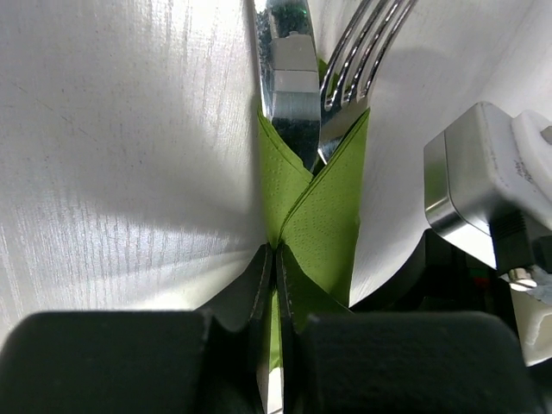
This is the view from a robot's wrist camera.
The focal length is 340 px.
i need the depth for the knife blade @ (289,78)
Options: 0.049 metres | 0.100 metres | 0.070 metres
0.100 metres
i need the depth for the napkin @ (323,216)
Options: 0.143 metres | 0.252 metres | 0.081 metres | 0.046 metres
0.143 metres
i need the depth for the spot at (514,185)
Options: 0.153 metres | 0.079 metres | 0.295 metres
0.079 metres
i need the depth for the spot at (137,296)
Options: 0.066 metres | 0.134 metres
0.134 metres
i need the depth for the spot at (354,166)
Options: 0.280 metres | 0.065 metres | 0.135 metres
0.135 metres
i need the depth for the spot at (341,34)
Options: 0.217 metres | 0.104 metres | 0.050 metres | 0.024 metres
0.104 metres
